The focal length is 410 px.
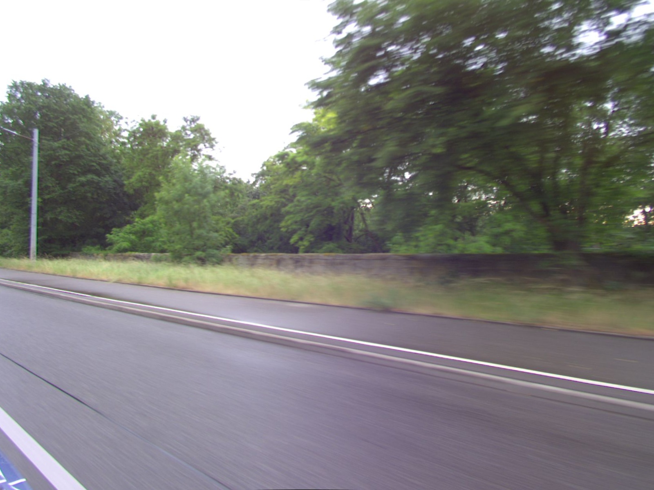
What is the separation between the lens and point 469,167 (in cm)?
1008

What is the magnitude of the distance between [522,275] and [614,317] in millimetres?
5074

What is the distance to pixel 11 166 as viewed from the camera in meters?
32.3

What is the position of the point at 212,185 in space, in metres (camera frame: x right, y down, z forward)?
(-5.90, -2.95, 20.72)

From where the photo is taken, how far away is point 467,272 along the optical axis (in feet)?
41.5

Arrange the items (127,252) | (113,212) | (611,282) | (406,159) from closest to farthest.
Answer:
(406,159) → (611,282) → (127,252) → (113,212)

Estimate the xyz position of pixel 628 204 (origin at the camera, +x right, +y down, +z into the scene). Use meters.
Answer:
(7.28, -0.95, 10.25)

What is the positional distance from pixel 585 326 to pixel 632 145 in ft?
13.0

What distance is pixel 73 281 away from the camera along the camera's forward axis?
710 inches

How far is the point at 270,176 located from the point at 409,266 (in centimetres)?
2042

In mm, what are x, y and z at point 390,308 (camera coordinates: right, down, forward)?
(1300, 1260, 8418)

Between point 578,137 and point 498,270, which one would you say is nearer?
point 578,137

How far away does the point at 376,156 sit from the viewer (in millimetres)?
10305

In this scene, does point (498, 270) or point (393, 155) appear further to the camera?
point (498, 270)

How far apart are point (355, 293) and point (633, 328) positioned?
674cm

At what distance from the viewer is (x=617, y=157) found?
9.60 metres

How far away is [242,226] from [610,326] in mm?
36591

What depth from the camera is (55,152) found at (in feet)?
99.3

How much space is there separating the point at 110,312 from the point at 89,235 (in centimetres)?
3182

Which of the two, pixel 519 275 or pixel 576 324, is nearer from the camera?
pixel 576 324

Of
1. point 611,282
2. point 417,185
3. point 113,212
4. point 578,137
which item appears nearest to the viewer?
point 578,137

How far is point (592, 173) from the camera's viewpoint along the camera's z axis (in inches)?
424

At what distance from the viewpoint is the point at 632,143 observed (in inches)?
366
